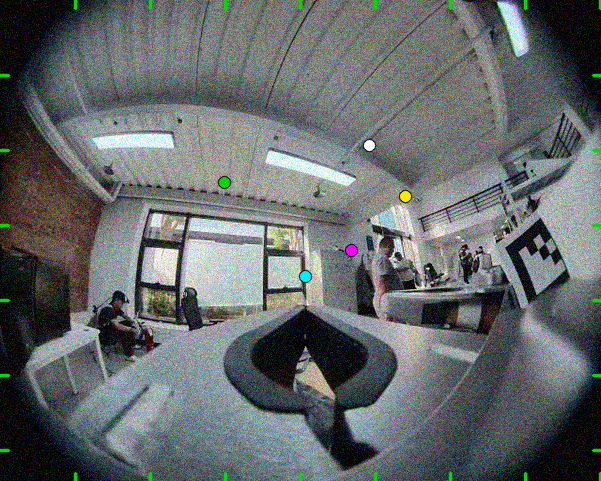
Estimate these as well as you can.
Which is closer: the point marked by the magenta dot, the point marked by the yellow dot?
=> point marked by the yellow dot
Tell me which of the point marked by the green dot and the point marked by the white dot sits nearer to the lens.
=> point marked by the white dot
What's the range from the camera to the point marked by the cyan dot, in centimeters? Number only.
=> 312
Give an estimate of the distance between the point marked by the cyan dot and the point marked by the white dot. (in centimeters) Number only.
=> 273
